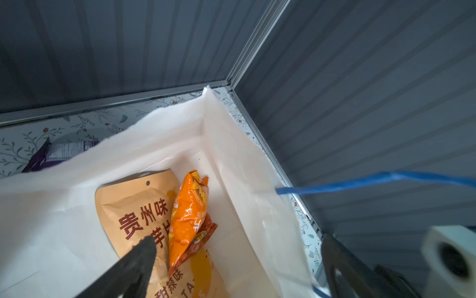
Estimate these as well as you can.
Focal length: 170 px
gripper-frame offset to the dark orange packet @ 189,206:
3 inches left, 4 inches down and 5 inches forward
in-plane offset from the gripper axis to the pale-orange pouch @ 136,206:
6 inches left and 4 inches down
